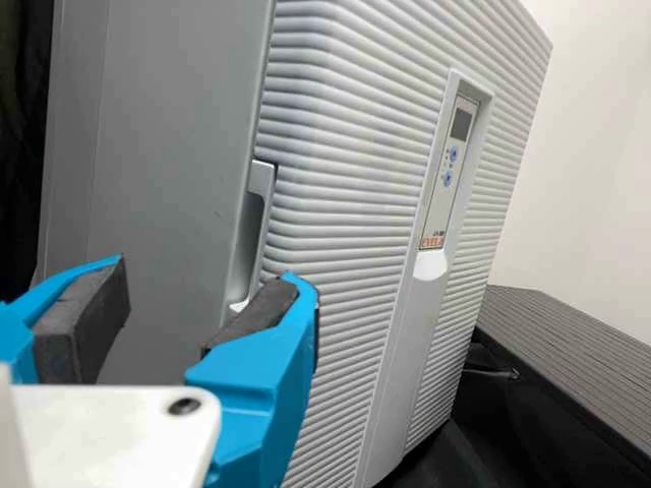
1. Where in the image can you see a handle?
column 262, row 182
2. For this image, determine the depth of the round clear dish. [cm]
No round clear dish in view.
